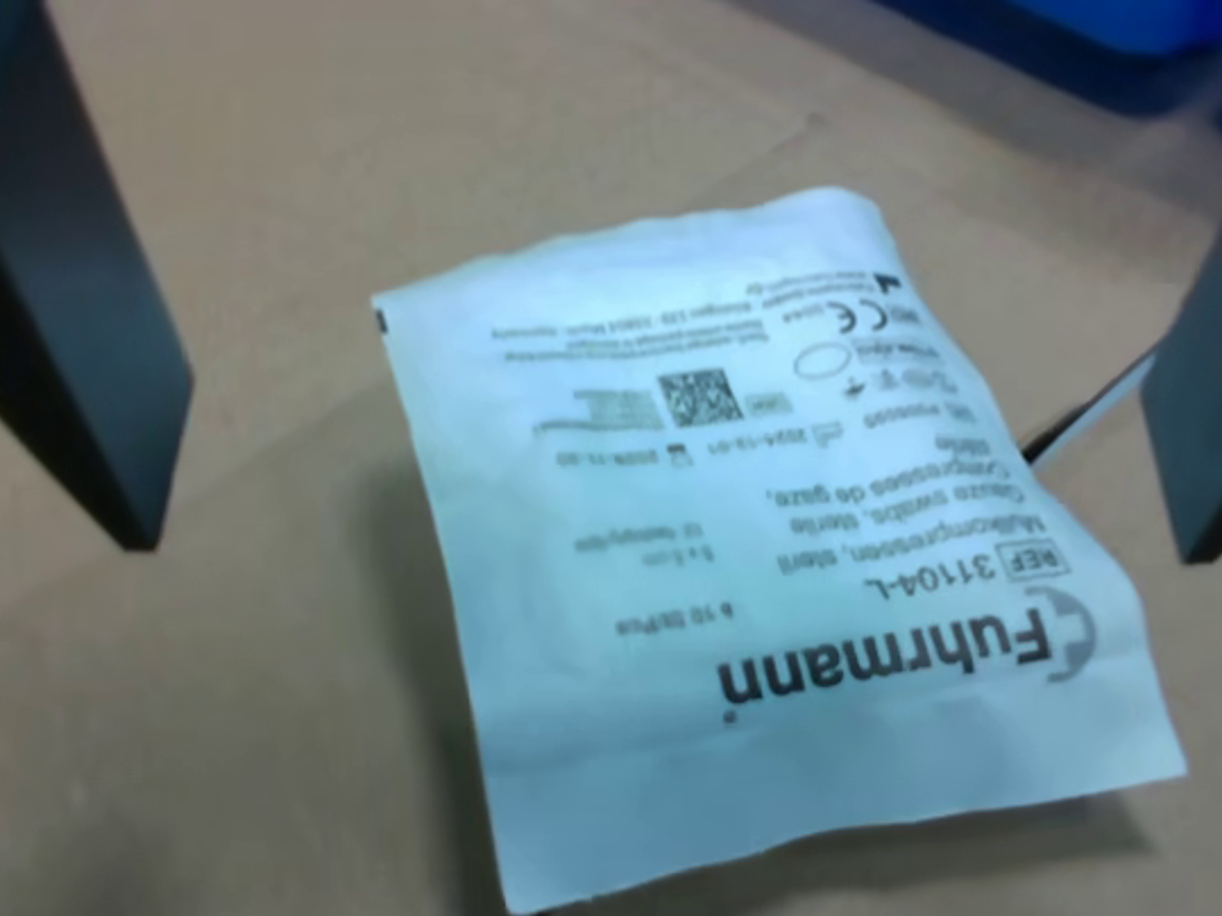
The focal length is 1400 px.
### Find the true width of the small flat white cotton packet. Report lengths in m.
Around 0.067m across.

